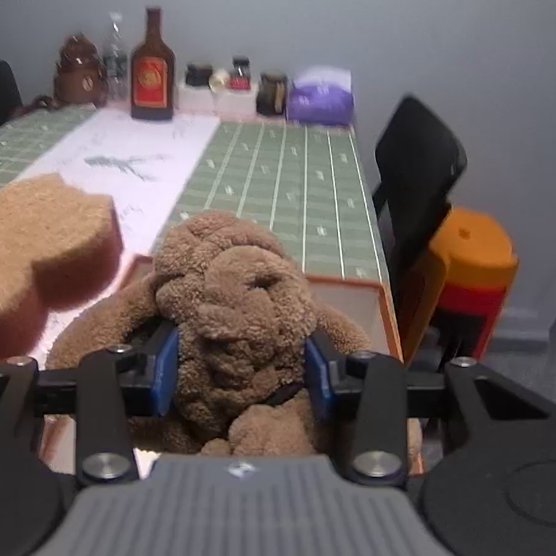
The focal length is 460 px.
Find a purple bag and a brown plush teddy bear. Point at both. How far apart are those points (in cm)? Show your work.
Purple bag: pixel (322, 94), depth ≈ 101.6 cm
Brown plush teddy bear: pixel (237, 300), depth ≈ 12.2 cm
Offset in the image plane ≈ 36.3 cm
Depth offset = 101.6 − 12.2 = 89.4 cm
Total distance = √(offset in the image plane² + depth offset²) = √(36.3² + 89.4²) = 96.5 cm
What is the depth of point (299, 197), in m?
0.736
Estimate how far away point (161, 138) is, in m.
0.915
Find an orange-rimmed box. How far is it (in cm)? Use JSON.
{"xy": [364, 298], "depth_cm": 38.0}
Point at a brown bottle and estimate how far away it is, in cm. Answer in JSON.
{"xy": [151, 65], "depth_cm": 93.9}
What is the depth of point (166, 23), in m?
1.052
